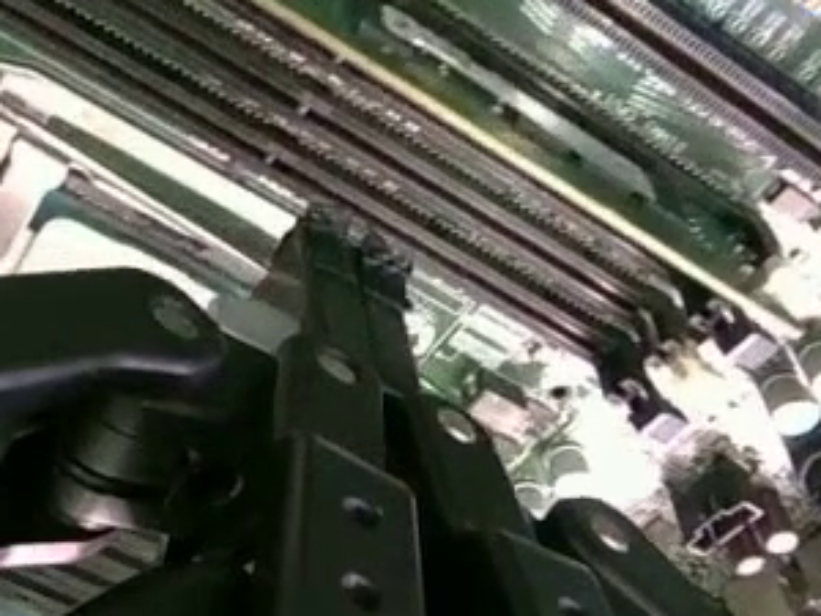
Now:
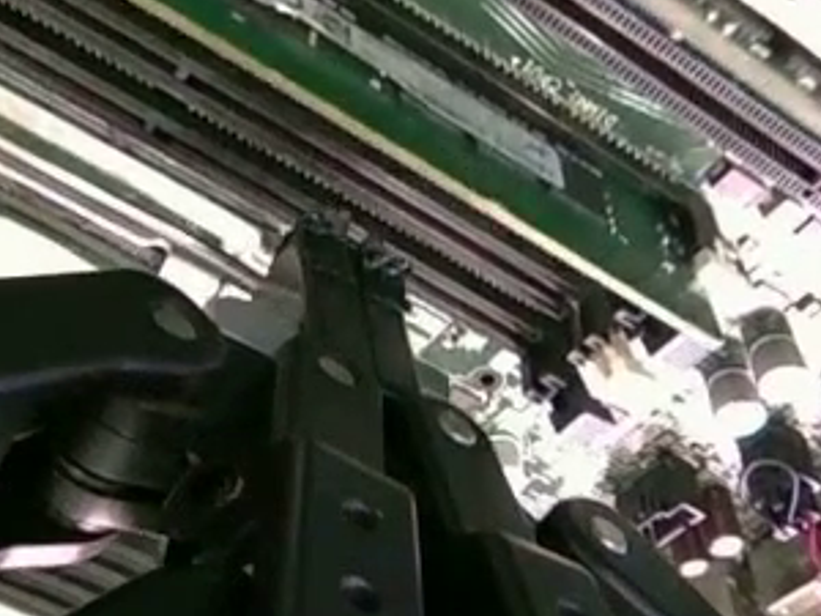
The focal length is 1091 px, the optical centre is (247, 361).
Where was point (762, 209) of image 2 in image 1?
[812, 224]
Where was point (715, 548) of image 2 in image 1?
[771, 545]
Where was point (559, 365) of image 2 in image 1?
[634, 371]
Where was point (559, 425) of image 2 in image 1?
[639, 425]
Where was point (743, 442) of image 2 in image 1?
[793, 442]
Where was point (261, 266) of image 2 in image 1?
hidden
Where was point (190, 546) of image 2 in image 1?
on the gripper
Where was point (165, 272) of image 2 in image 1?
hidden
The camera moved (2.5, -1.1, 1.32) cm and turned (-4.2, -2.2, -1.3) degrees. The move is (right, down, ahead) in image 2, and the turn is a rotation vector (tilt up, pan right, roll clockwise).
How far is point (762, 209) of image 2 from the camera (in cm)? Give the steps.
Match in image 1: (812, 224)
Lens distortion: small
Corrected for the turn = (812, 224) rotated by (4.2, 2.2, 1.3) degrees = (877, 152)
Parallax in x = 877 - 762 = 115 px
Pixels from centre = 877 - 247 = 630 px
Depth = (focal length * move right - pixels from centre * move ahead) / parallax = (1091 * 2.5 - 630 * 1.32) / 115 = (2727.5 - 831.6) / 115 = 1895.9 / 115 = 16.5 cm
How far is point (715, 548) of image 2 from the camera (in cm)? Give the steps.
Match in image 1: (771, 545)
Lens distortion: small
Corrected for the turn = (771, 545) rotated by (4.2, 2.2, 1.3) degrees = (814, 479)
Parallax in x = 814 - 715 = 99 px
Pixels from centre = 814 - 247 = 567 px
Depth = (focal length * move right - pixels from centre * move ahead) / parallax = (1091 * 2.5 - 567 * 1.32) / 99 = (2727.5 - 748.44) / 99 = 1979.06 / 99 = 20.0 cm
